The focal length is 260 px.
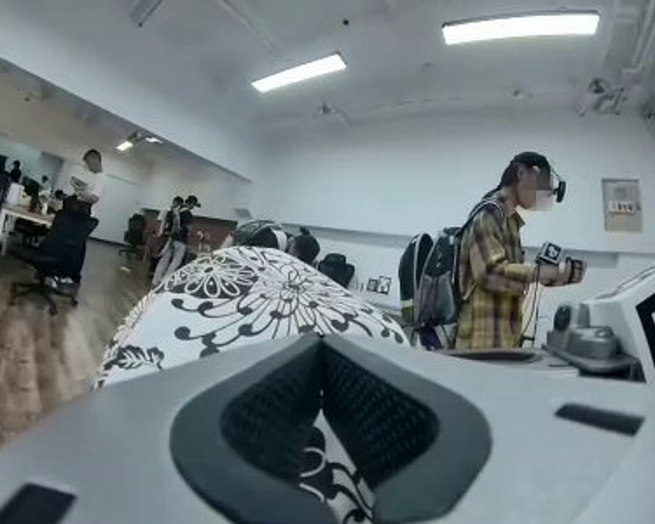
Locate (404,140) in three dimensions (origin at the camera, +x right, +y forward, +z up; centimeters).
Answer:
(104.1, 316.2, 158.3)

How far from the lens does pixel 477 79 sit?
2.35 meters

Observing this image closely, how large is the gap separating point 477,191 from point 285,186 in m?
2.84

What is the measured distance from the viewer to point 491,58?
201.8 cm

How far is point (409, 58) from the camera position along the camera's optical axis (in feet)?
7.64

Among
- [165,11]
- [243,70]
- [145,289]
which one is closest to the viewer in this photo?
[165,11]

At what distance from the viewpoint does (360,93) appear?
3074 mm

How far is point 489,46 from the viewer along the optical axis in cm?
188.0

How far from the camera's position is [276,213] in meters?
4.16

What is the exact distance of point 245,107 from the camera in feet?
12.61

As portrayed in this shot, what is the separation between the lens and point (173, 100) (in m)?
2.85

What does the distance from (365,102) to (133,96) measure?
3.16 meters

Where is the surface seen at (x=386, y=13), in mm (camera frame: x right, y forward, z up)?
(618, 1828, 2394)

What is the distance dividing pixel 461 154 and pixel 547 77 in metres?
1.39

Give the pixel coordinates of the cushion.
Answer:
[245,303]

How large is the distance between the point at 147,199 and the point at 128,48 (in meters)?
4.39

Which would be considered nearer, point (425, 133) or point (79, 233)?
point (79, 233)

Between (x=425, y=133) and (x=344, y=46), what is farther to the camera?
(x=425, y=133)
